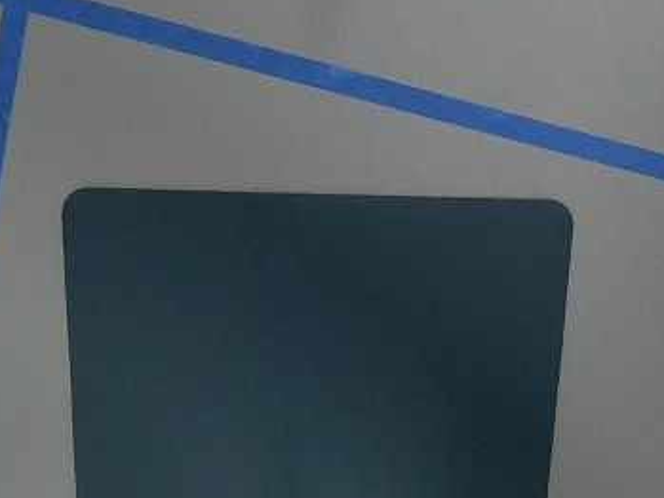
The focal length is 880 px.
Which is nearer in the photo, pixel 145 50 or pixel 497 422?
pixel 145 50

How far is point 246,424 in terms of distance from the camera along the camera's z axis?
1.236 feet

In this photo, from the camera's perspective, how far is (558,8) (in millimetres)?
347

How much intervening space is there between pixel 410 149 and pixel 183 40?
0.322 ft

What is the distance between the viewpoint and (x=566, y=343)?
37.5cm

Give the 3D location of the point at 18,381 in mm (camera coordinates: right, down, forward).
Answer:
(-134, 56, 369)

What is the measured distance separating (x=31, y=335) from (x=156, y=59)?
12.5 cm

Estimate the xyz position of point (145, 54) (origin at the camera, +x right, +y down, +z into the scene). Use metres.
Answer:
(-0.072, -0.076, 0.346)

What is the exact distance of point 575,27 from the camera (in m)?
0.349

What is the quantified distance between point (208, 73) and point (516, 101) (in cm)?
12.2

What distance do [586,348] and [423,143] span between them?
113 millimetres

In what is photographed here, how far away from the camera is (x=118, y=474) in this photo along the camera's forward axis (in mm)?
379

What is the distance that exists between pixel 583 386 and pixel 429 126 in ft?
0.432

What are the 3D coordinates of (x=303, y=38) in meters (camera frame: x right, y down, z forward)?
(-0.011, -0.081, 0.347)

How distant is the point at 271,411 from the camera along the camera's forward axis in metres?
0.376

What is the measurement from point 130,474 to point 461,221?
0.592 feet

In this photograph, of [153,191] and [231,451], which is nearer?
[153,191]

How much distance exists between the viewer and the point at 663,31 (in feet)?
1.149

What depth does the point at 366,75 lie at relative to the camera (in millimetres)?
351

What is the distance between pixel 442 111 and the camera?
354 millimetres
